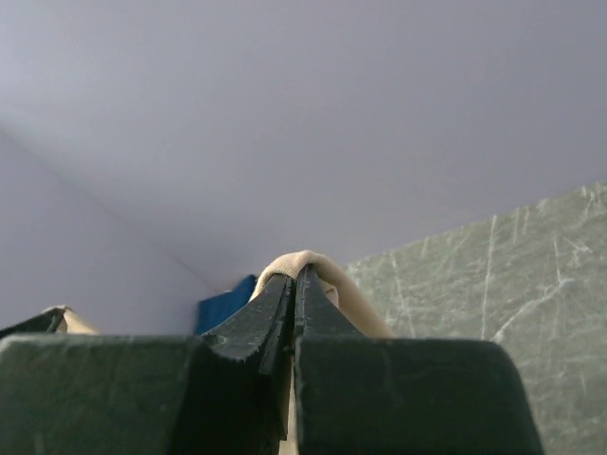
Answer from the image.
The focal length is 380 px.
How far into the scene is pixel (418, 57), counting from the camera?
Around 58.8 cm.
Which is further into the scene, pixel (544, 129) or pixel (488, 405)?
Pixel (544, 129).
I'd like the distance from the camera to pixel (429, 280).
Around 77.8 cm.
